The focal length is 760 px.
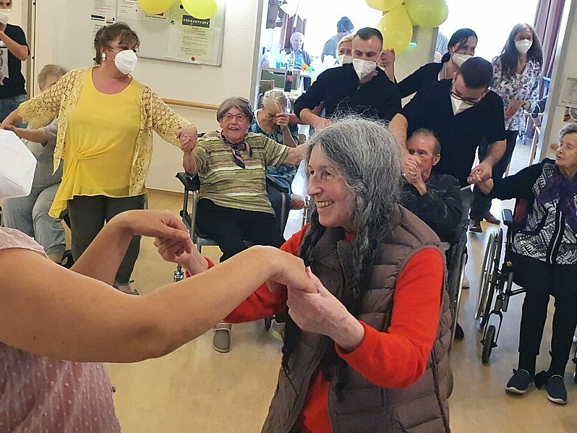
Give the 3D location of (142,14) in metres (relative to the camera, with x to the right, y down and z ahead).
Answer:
(-1.14, -1.58, 5.96)

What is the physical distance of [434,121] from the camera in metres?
3.73

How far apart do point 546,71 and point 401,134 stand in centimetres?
420

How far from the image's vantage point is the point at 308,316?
1.38 meters

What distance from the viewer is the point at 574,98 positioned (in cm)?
605

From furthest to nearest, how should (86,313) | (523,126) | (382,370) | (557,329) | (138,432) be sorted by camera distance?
(523,126) > (557,329) > (138,432) > (382,370) > (86,313)

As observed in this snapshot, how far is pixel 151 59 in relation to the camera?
6.09m

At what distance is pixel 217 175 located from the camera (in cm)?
401

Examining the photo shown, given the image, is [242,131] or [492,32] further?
[492,32]

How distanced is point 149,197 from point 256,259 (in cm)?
525

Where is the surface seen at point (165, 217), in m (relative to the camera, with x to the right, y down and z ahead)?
(-0.24, 0.00, 1.50)

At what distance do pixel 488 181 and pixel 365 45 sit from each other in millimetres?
1001

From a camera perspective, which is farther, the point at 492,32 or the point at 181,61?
the point at 492,32

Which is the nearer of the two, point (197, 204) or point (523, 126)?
point (197, 204)

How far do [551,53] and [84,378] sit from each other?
711cm

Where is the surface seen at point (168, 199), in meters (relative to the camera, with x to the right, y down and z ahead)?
(-0.99, -0.14, 6.27)

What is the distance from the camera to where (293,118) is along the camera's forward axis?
439 centimetres

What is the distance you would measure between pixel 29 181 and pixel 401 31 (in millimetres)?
4659

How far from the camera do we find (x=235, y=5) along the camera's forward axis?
19.5 ft

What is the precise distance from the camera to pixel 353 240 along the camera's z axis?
168cm

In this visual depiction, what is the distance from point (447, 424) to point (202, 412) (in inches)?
65.1

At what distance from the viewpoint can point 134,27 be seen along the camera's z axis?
5.97 metres

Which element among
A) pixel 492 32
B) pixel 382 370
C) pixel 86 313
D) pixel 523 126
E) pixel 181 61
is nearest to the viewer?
pixel 86 313
